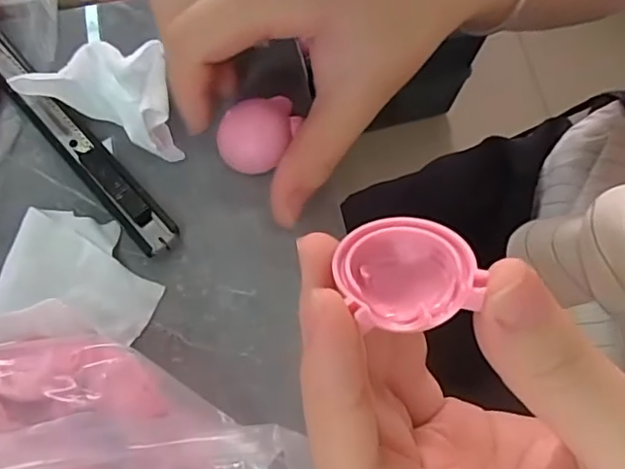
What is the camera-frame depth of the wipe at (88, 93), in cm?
21.7
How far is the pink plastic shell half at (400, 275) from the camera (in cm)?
12.9
